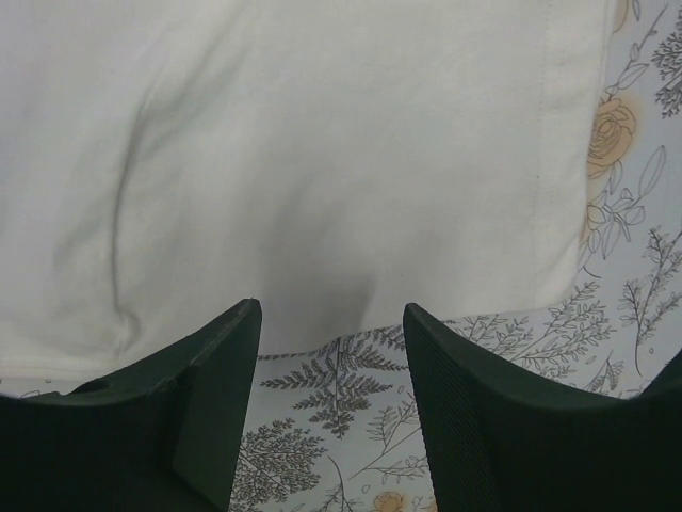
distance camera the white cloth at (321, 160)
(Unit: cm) Looks like 15cm.
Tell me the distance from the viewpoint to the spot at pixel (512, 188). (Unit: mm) 165mm.
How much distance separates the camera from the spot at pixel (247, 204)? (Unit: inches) The spot at pixel (247, 204) sits about 6in away.
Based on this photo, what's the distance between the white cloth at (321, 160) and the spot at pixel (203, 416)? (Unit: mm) Roughly 96mm in a straight line.
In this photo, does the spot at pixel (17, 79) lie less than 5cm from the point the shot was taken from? No.
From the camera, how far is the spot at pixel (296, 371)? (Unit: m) 0.19m.
